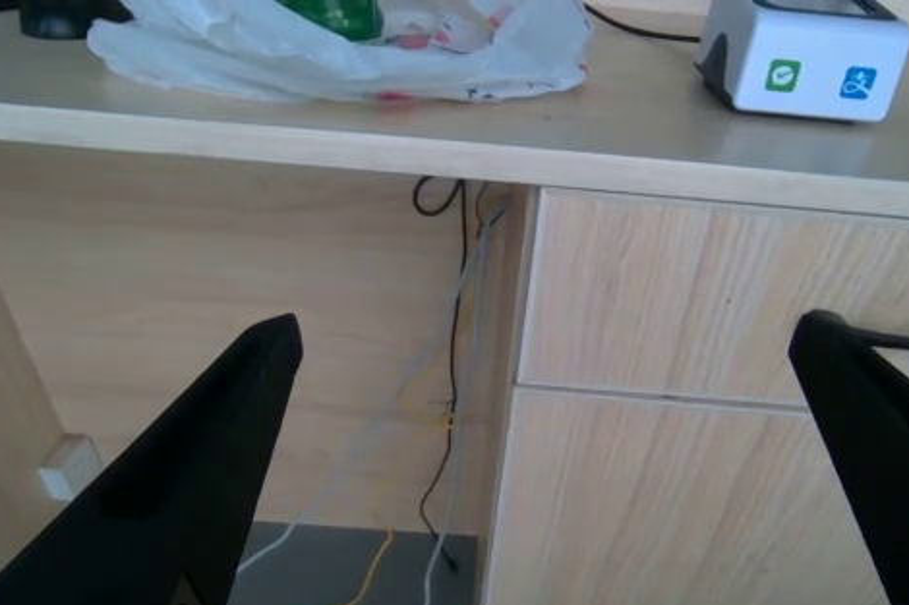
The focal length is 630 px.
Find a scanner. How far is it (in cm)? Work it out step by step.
Pixel: (801, 55)
Endpoints: (697, 61), (906, 61)
Apparent span = 906 - 697 = 209 px
Physical span ≈ 11.9 cm
Distance from the camera = focal length × physical span / apparent span = 630 × 11.9 / 209 = 35.9 cm
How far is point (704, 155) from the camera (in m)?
0.319
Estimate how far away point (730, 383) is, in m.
0.410
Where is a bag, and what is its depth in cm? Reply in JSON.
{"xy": [370, 55], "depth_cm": 30.4}
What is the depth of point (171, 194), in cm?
79.2
